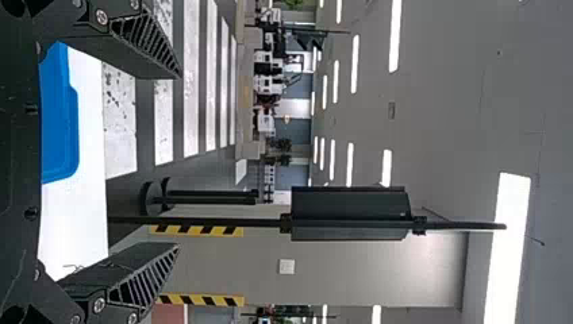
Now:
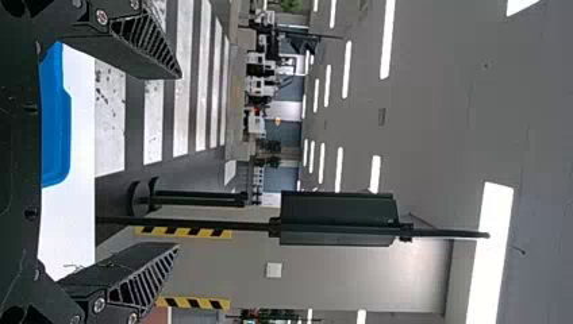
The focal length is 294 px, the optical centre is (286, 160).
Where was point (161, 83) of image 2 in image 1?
[170, 84]
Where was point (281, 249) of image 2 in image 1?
[293, 245]
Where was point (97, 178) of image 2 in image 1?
[109, 180]
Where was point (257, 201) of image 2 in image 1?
[269, 200]
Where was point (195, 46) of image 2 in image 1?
[202, 47]
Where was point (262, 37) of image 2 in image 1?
[269, 35]
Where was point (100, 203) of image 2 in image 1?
[114, 203]
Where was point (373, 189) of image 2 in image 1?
[385, 183]
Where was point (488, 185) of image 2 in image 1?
[504, 176]
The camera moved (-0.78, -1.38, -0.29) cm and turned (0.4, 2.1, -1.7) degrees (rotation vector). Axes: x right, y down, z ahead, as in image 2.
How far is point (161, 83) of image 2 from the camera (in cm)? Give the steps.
Same point in image 1: (170, 84)
Lens distortion: small
Corrected for the turn = (170, 84) rotated by (-0.4, -2.1, 1.7) degrees = (160, 81)
Parallax in y = 81 - 83 = -2 px, too small to triangulate
Depth by eye ≈ 278.3 cm
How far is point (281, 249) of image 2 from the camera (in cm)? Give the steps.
Same point in image 1: (293, 245)
Lens distortion: small
Corrected for the turn = (293, 245) rotated by (-0.4, -2.1, 1.7) degrees = (280, 247)
Parallax in y = 247 - 249 = -2 px, too small to triangulate
Depth by eye ≈ 247.3 cm
